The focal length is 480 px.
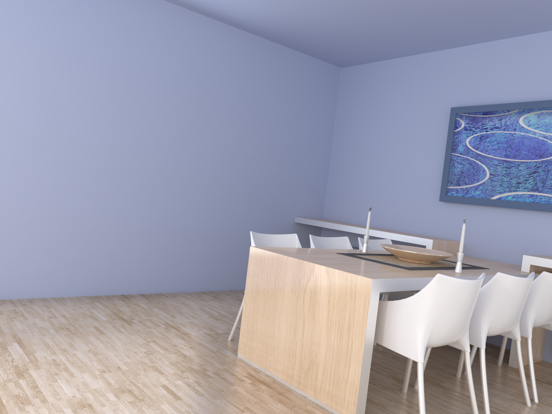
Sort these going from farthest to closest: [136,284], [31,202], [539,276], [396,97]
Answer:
[396,97] → [136,284] → [31,202] → [539,276]

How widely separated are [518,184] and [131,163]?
335 cm

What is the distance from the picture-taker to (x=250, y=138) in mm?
5074

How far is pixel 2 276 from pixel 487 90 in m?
4.41

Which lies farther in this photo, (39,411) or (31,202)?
(31,202)

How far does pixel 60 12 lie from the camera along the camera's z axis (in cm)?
380

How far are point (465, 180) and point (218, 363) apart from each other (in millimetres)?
2826

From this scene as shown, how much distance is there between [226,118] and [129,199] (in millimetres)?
1291

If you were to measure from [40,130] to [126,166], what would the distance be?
0.75 metres

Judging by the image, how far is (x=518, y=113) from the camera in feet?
13.4

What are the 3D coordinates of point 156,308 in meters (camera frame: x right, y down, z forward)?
(-1.01, 0.85, 4.03)

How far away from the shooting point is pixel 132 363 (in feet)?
9.05

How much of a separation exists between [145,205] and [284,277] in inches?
82.1

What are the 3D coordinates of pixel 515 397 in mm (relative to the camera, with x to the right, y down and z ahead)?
(1477, 1175, 2947)

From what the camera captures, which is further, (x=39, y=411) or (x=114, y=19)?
(x=114, y=19)

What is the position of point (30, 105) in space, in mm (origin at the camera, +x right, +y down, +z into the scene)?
(-1912, -793, 3730)

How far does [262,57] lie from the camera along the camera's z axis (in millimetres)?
5069

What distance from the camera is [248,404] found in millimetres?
2408

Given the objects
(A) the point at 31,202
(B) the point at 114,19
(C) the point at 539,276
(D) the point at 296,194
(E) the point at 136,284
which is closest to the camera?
(C) the point at 539,276

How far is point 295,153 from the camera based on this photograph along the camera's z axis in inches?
216

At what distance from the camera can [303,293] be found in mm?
2653

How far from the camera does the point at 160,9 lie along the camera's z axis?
4317 mm

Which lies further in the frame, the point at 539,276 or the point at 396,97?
the point at 396,97
